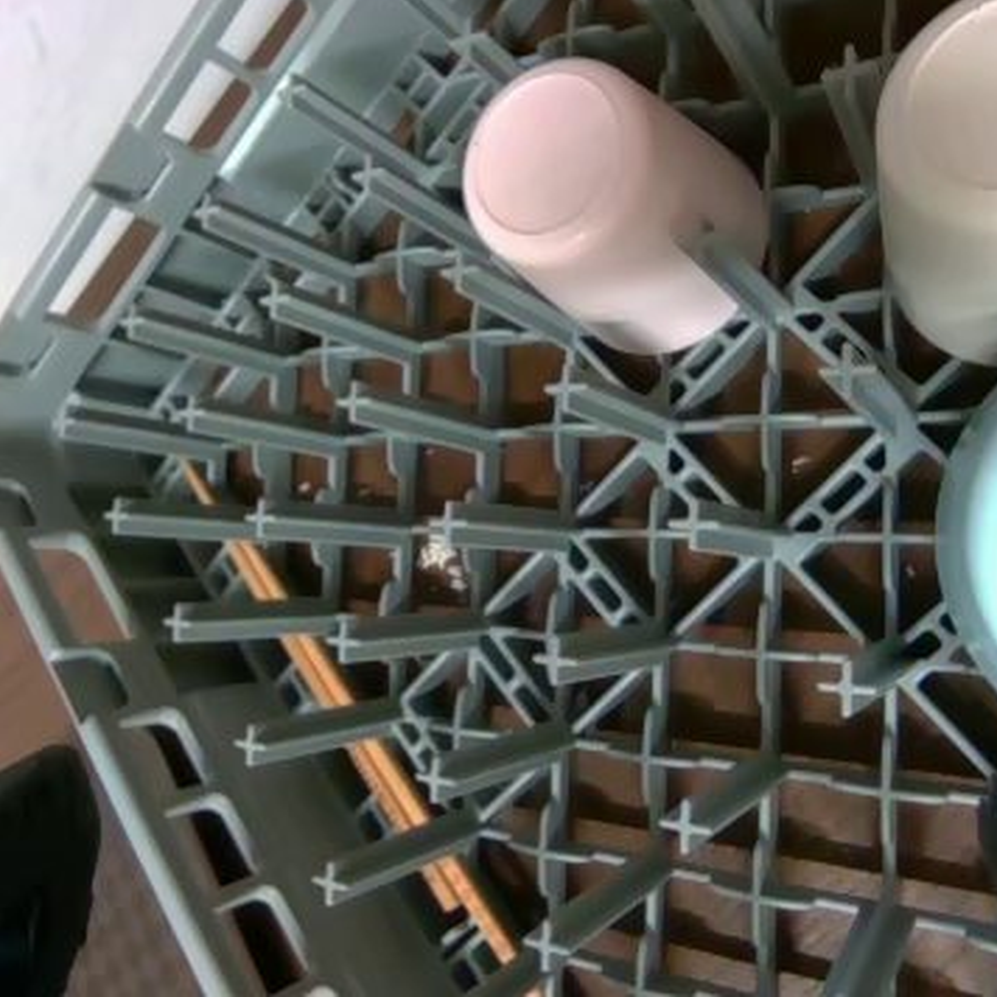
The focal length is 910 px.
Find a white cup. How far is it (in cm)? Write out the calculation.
Position in the image: (600, 180)
Edge pixels: (547, 294), (681, 115)
Size in pixels = sqrt((681 - 547)^2 + (294 - 115)^2) = 224 px
True size: about 6.1 cm
Distance from the camera = focal length * true size / size in pixels = 910 * 6.1 / 224 = 24.8 cm
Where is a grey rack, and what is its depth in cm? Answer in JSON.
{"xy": [681, 693], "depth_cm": 31.5}
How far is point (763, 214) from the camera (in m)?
0.294
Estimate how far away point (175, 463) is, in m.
0.437
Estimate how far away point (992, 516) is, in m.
0.196
